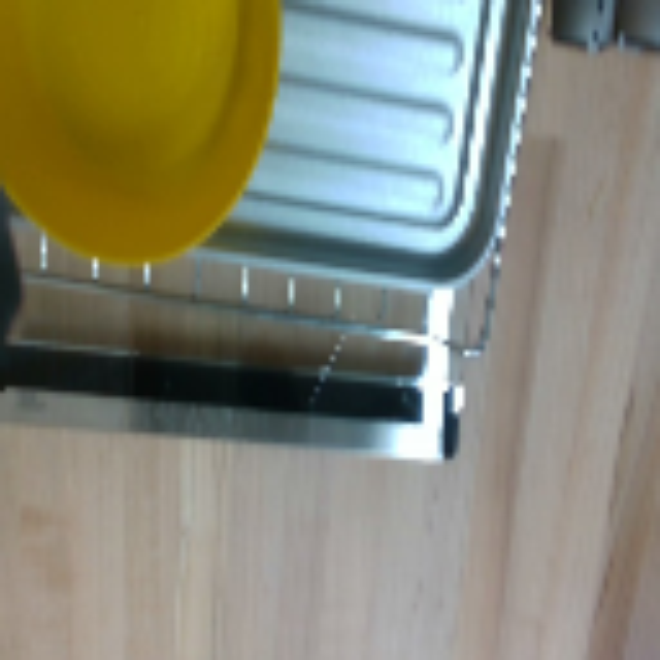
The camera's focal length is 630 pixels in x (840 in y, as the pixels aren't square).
Prompt: Distance of the yellow dish at x=126, y=110 relative to the surface at x=492, y=384, in inches?
Response: Approximately 10.3 inches.

Prompt: Distance of the surface at x=219, y=476 relative to the ribbed metal sheet at x=389, y=141, in inches?
Response: Approximately 8.3 inches.

Prompt: Distance of the surface at x=250, y=286 relative to the surface at x=440, y=523, in inches?
Response: Approximately 7.1 inches.

Prompt: Distance of the surface at x=605, y=420 relative to the surface at x=616, y=528, in inches?
Response: Approximately 2.5 inches.

Prompt: closer to camera: the surface at x=585, y=523 or the ribbed metal sheet at x=389, y=141?
Response: I'd say the ribbed metal sheet at x=389, y=141.

Prompt: Is the yellow dish at x=126, y=110 more remote from the camera than the surface at x=492, y=384?
Response: No.

Prompt: Tell me how far into the scene the surface at x=219, y=476 sits, measured from the camera. Give it in inches.
Response: Approximately 16.6 inches.

